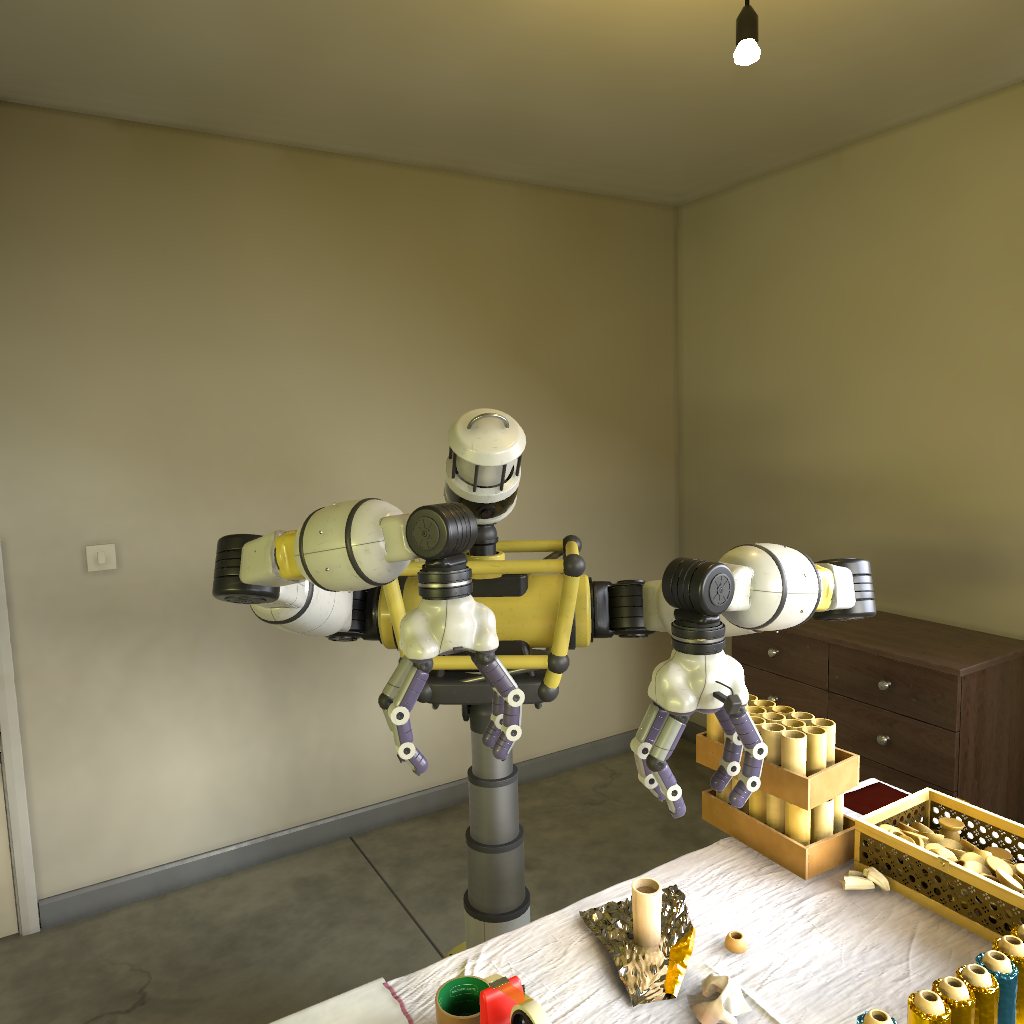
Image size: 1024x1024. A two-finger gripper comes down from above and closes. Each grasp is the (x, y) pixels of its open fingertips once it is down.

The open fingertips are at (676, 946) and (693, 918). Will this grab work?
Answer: No

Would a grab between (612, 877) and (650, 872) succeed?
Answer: No

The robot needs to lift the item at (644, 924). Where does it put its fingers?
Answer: [[620, 906], [667, 917]]

